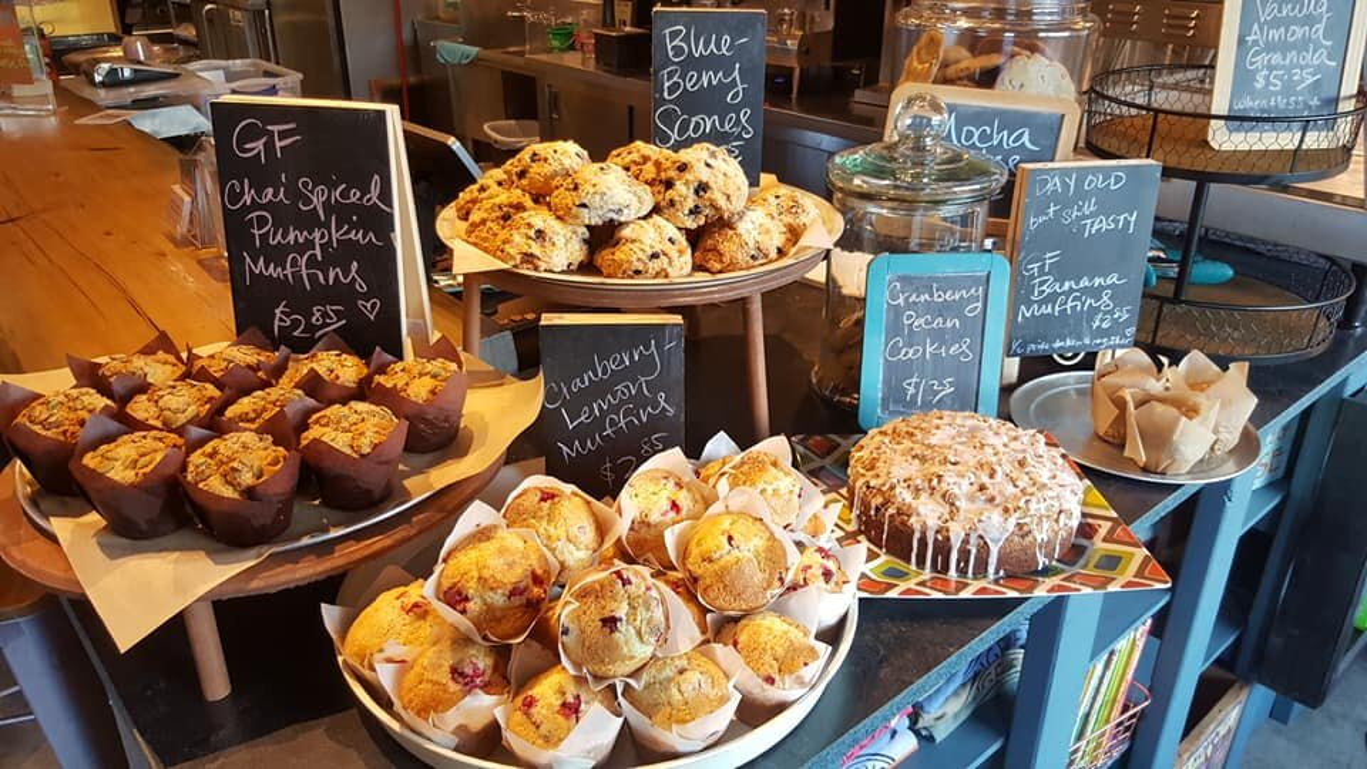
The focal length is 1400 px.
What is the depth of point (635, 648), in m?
0.913
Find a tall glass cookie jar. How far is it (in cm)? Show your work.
Location: (894, 220)
Endpoints: (818, 390), (946, 111)
Size in the image = √((946 − 818)² + (390 − 111)²) = 307 px
Physical size ≈ 28.6 cm
Distance from the camera = focal length × physical size / size in the image = 1400 × 28.6 / 307 = 130.4 cm
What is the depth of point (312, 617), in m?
1.099
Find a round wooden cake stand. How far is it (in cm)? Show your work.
Location: (652, 302)
Endpoints: (462, 288), (763, 319)
Size in the image = √((763 − 462)² + (319 − 288)²) = 303 px
Physical size ≈ 25.2 cm
Distance from the camera = focal length × physical size / size in the image = 1400 × 25.2 / 303 = 116.4 cm
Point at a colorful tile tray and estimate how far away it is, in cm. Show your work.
Location: (1071, 573)
Endpoints: (800, 467), (1171, 584)
Size in the image = √((1171 − 800)² + (584 − 467)²) = 389 px
Physical size ≈ 30.5 cm
Distance from the camera = focal length × physical size / size in the image = 1400 × 30.5 / 389 = 109.8 cm
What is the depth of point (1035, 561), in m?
1.095
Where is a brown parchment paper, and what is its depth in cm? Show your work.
Location: (211, 563)
Endpoints: (79, 576), (540, 409)
Size in the image = √((540 − 79)² + (576 − 409)²) = 490 px
Physical size ≈ 34.0 cm
Distance from the camera = focal length × physical size / size in the image = 1400 × 34.0 / 490 = 97.1 cm
